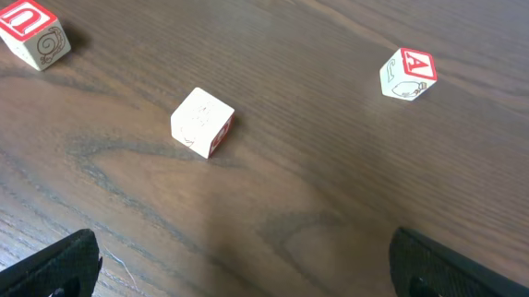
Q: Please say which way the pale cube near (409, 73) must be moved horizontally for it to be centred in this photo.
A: left
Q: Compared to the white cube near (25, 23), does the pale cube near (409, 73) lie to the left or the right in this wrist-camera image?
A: right
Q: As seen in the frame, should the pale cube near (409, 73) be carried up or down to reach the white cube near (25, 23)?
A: up
